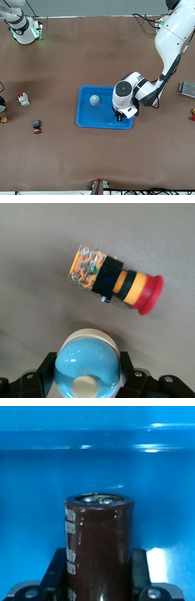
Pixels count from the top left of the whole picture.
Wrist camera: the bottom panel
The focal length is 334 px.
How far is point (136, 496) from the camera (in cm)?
16.0
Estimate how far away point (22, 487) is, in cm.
15.7
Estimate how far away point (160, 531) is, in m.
0.162
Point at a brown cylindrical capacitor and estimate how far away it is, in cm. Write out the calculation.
Pixel: (99, 571)
Opposite edges: (68, 574), (130, 574)
Size in the image = 130 - 68 = 62 px
Physical size ≈ 2.5 cm
Depth = focal length · physical size / size in the image = 334 · 2.5 / 62 = 13.5 cm
